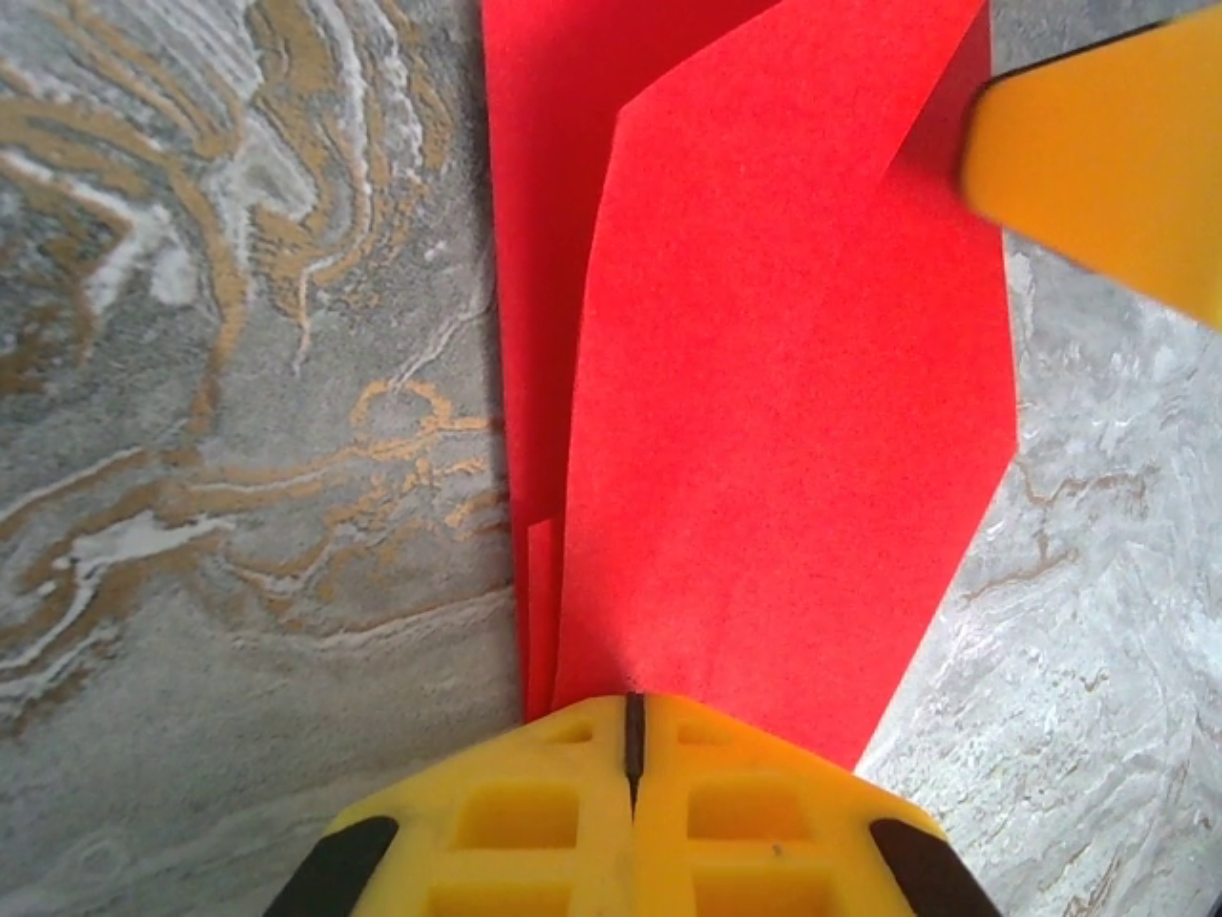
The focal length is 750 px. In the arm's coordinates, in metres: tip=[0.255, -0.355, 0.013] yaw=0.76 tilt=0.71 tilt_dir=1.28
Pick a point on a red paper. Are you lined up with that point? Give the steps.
Red paper: at (795, 396)
Where the gripper would land, going straight down: (618, 733)
Gap right in the image ≈ 0.029 m
Gap up in the image ≈ 0.042 m
Image right, in the arm's axes = (cos(yaw), sin(yaw)) = (cos(0.76), sin(0.76)) = (0.725, 0.689)
Image up, in the arm's axes = (-sin(yaw), cos(yaw)) = (-0.689, 0.725)
Move = gap right · image right + gap up · image up = 0.029 · (0.725, 0.689) + 0.042 · (-0.689, 0.725) = (-0.008, 0.050) m
Goal = tip + move = (0.255, -0.355) + (-0.008, 0.050) = (0.247, -0.305) m
Distance to move = √((-0.008)² + 0.050²) = 0.051 m
Lined up (within 0.02 m)? 0.051 ≥ 0.02, so no
